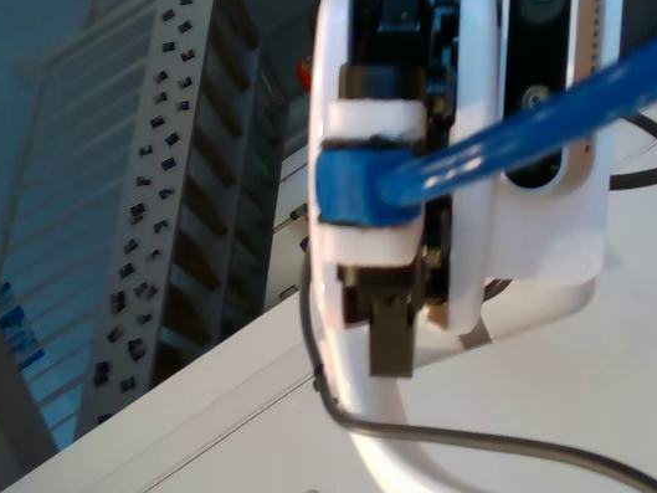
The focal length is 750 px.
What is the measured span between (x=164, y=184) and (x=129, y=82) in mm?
754

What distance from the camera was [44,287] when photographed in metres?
3.910

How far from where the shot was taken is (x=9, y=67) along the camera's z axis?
4.162 m

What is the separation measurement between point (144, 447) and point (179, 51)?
2.319 metres

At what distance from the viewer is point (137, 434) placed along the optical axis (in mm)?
1705

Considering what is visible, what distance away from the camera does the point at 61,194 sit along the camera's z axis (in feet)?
13.070

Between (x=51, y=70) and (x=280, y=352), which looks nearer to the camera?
(x=280, y=352)

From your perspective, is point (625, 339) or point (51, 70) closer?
point (625, 339)

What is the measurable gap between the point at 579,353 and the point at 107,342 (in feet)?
7.694

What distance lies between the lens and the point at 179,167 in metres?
3.482

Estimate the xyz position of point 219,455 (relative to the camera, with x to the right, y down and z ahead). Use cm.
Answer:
(-23.3, 44.6, 164.1)

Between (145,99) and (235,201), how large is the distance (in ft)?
2.281

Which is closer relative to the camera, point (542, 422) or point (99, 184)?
point (542, 422)

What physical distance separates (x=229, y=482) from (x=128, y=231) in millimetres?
2117

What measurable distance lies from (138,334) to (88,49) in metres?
1.605

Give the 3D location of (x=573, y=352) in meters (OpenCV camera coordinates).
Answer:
(0.519, 0.224, 1.601)

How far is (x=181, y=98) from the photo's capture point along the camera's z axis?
3.510 meters

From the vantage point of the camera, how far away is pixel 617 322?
1.594 metres

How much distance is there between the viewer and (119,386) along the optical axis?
3298mm

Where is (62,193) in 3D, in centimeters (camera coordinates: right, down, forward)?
(-137.7, -27.8, 398.6)

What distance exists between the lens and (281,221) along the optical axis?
14.662ft
